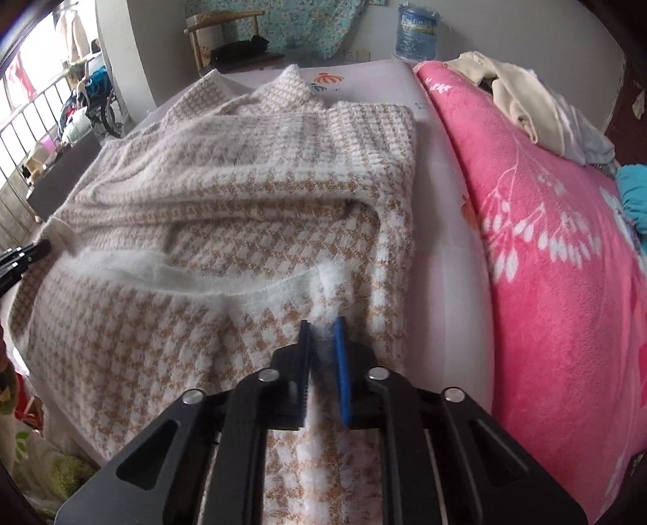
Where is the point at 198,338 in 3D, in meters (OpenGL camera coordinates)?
(-0.069, -0.040, -0.125)

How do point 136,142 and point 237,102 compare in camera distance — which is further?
point 237,102

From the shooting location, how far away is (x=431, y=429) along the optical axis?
0.210 ft

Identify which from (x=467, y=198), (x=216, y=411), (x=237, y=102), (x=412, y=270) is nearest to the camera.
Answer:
(x=216, y=411)

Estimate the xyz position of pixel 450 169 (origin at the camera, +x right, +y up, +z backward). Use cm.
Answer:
(12.7, 9.7, -20.8)

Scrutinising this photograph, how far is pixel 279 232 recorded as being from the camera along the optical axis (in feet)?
0.548

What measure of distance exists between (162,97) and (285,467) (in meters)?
1.821

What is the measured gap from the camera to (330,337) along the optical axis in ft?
0.388

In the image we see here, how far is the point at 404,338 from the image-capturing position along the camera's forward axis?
0.420 ft

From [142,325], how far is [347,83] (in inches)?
19.40

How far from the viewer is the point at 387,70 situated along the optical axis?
15.17 inches

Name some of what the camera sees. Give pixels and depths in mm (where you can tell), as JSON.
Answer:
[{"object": "sweater", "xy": [242, 194], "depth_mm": 157}, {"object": "pink floral blanket", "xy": [546, 242]}]

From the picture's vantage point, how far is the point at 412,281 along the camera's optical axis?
0.149 metres

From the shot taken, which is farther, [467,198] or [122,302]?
[467,198]

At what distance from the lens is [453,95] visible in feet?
0.973

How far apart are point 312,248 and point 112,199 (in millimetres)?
215

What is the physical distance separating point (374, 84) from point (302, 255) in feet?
1.285

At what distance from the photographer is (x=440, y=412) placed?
2.51 inches
